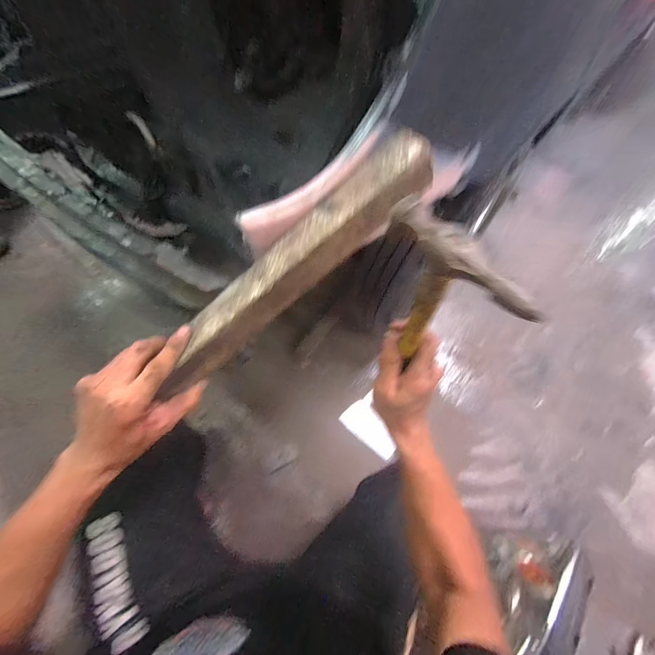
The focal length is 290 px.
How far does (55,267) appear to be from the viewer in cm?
110.3

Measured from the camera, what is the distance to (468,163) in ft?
1.267

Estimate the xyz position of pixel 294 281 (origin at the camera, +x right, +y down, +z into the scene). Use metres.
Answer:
(-0.031, -0.043, 0.271)

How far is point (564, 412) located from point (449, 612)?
0.831 metres

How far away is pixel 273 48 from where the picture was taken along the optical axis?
349mm

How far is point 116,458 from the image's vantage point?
0.274 m

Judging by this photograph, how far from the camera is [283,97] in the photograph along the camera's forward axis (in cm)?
37.2

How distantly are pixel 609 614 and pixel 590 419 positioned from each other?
47.2 centimetres

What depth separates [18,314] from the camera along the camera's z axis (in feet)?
3.457

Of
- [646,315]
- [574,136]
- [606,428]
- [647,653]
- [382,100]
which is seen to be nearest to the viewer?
[382,100]

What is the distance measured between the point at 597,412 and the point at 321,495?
2.894ft

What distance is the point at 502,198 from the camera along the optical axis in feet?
2.765

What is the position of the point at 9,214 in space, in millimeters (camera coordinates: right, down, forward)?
(-1283, -455, 1160)

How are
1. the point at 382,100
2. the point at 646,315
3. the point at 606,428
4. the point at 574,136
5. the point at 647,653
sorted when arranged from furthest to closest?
the point at 574,136
the point at 646,315
the point at 606,428
the point at 647,653
the point at 382,100

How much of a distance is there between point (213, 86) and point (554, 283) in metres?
1.338

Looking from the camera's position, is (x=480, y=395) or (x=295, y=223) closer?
(x=295, y=223)

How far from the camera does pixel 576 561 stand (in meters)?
0.558

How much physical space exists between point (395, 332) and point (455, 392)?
742 mm

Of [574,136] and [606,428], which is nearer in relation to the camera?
[606,428]

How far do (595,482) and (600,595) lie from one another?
263 millimetres

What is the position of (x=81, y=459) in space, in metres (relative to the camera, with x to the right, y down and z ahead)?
(-0.234, 0.126, 0.274)

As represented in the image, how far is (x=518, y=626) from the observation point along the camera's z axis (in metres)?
0.552

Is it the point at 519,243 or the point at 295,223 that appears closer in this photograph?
the point at 295,223
